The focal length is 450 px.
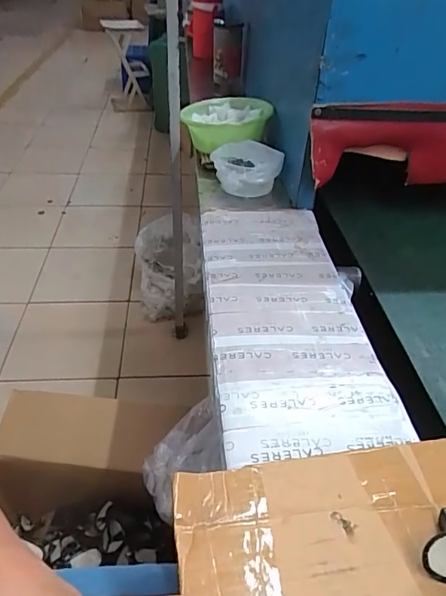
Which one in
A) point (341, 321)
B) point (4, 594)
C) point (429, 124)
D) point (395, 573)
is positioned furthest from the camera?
point (429, 124)

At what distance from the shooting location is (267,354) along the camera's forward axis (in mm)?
535

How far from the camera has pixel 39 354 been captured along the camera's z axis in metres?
1.74

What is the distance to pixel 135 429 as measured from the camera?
1.00m

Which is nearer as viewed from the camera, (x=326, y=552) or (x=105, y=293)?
(x=326, y=552)

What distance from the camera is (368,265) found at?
2.676 feet

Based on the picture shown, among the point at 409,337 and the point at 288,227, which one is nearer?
the point at 409,337

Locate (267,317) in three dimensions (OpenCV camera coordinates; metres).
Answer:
(0.058, 0.025, 0.585)

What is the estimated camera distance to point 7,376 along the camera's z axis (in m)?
1.62

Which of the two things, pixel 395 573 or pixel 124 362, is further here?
pixel 124 362

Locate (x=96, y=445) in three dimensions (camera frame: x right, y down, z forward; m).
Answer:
(-0.281, 0.326, 1.000)

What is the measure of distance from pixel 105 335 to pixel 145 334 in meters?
0.16

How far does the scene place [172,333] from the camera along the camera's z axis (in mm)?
1768

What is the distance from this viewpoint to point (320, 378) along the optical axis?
51.2 centimetres

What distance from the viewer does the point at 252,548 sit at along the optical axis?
13.73 inches

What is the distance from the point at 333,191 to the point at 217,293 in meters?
0.31

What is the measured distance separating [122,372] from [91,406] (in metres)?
0.70

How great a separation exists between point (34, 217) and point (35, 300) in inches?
34.14

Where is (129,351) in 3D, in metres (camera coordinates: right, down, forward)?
(-0.371, 0.213, 1.787)

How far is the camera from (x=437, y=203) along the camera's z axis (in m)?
0.84

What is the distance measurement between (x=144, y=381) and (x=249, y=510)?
128.6 centimetres

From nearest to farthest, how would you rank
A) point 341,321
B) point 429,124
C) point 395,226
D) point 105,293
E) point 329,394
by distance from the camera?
point 329,394 → point 341,321 → point 429,124 → point 395,226 → point 105,293

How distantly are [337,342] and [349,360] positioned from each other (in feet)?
0.11
